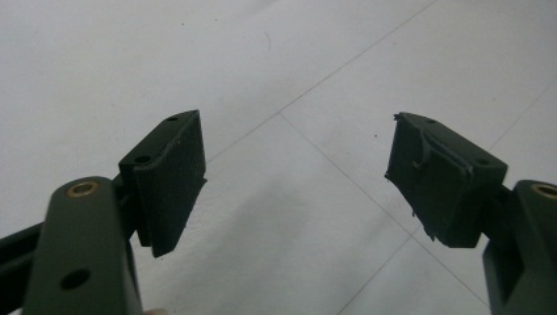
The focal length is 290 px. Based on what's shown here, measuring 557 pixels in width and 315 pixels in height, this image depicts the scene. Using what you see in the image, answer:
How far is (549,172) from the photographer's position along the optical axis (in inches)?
5.52

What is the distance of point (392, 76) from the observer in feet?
0.57

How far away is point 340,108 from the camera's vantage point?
0.544 feet

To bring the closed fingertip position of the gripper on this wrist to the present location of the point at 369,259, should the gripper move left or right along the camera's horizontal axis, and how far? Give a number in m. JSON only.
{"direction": "right", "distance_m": 0.036}

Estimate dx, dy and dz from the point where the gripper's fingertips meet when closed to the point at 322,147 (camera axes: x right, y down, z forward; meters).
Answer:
(0.019, -0.001, 0.046)

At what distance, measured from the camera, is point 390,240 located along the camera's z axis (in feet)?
0.43

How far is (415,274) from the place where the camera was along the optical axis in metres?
0.12

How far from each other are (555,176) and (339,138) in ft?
0.35

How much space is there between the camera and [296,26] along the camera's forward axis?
0.20 metres

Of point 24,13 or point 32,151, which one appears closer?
point 32,151

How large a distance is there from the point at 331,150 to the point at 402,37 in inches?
3.96

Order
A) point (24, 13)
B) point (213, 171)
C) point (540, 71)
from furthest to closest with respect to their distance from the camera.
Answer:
point (24, 13) → point (540, 71) → point (213, 171)

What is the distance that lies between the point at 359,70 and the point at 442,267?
11.8 centimetres

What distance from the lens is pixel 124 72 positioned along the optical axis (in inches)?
7.13

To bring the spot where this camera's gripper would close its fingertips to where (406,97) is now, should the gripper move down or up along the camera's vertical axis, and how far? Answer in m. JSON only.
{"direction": "up", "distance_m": 0.030}

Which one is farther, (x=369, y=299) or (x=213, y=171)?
(x=213, y=171)

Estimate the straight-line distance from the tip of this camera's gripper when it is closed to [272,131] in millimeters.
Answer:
53

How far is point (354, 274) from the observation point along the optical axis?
12.4cm

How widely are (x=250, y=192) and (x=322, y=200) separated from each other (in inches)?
1.41

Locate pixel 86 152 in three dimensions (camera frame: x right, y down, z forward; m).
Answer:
(-0.104, -0.003, 0.153)

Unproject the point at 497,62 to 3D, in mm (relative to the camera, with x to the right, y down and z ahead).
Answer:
(136, -59, 175)

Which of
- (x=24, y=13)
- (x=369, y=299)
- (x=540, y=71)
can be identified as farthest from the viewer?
(x=24, y=13)

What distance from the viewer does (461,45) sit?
0.601 ft

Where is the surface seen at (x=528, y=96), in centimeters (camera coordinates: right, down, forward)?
(14.4, -3.5, 16.2)

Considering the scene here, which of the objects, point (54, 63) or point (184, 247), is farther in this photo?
point (54, 63)

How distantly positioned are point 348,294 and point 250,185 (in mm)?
67
